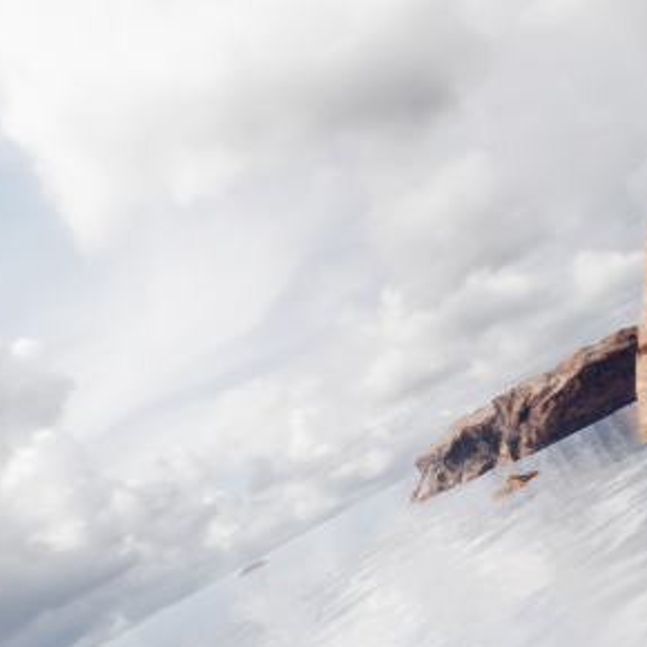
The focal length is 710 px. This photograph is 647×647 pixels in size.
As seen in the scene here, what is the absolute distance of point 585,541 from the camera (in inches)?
2142

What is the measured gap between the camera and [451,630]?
50279 mm

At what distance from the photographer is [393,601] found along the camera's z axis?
73.8 metres

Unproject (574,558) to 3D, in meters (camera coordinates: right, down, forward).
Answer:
(19.49, 18.24, 51.01)

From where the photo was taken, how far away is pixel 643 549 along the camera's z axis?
4368cm

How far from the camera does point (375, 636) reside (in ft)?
203

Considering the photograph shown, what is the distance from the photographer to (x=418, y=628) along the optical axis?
185 ft

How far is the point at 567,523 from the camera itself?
64.5 metres

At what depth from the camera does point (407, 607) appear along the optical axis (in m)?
66.8

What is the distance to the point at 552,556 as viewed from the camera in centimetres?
5536
